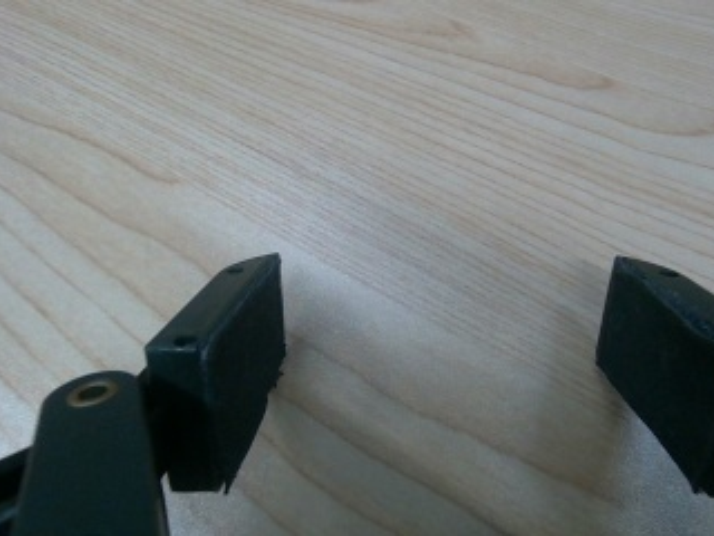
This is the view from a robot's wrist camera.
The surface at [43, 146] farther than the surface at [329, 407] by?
1.6in

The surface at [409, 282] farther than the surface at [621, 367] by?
1.3in

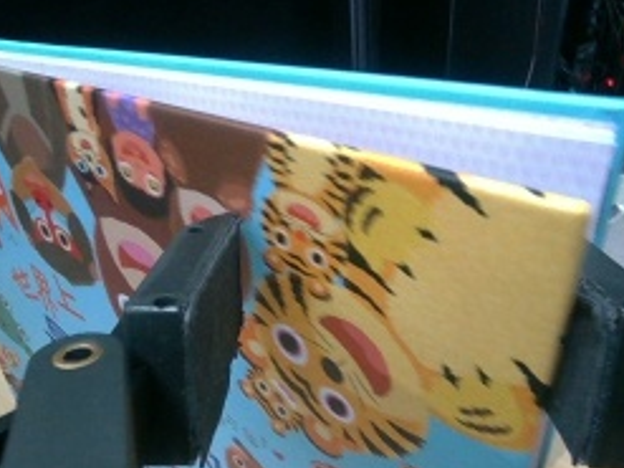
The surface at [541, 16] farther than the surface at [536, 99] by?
48.6in

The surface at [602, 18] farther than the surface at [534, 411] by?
66.6in

